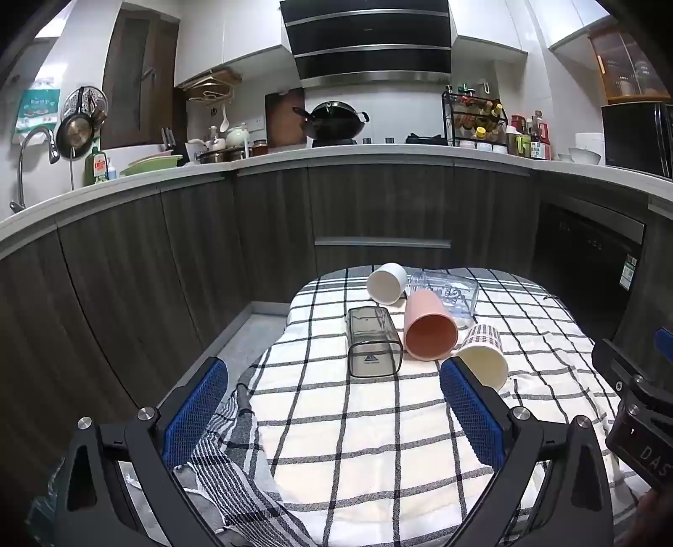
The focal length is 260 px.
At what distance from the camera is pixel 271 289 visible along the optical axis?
4.352 ft

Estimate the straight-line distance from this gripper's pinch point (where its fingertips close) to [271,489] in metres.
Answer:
0.159

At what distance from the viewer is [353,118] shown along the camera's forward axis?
1.062 m

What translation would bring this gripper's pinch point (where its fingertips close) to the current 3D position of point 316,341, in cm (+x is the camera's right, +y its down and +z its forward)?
(-2.7, 5.2, 26.5)

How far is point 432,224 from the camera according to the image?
1.008 metres

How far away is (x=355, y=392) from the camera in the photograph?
29.5 cm

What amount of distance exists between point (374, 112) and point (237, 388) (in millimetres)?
1607

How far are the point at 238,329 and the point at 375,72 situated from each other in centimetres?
163.7

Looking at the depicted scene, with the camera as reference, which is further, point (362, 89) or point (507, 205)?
point (362, 89)

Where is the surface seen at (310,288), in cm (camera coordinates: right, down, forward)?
(-5.2, 0.6, 57.3)

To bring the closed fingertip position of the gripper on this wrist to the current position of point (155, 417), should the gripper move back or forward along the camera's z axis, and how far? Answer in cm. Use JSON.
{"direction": "back", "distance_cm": 7.0}

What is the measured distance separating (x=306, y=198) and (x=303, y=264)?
317mm

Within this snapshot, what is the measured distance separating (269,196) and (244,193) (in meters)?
0.136

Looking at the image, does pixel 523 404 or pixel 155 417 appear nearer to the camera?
pixel 155 417

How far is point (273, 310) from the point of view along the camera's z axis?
1385 mm

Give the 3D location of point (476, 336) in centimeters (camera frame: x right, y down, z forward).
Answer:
(17.3, 6.3, 27.5)

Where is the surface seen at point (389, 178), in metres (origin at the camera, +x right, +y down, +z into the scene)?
(0.223, -0.432, 0.963)

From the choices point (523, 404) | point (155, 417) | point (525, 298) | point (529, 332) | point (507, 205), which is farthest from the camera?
point (507, 205)

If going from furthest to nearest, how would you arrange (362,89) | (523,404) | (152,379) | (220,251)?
(362,89) → (220,251) → (152,379) → (523,404)

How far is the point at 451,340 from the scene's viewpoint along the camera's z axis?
0.322 metres

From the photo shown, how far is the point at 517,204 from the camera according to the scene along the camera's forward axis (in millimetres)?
863

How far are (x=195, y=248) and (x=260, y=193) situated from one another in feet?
1.310

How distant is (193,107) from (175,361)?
170.9cm

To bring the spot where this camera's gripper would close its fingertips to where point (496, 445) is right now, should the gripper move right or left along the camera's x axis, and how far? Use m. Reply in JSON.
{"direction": "right", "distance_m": 0.050}

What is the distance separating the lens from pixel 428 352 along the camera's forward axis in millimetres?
338

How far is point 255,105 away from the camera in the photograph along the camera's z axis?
1379 mm

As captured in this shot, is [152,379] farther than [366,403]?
Yes
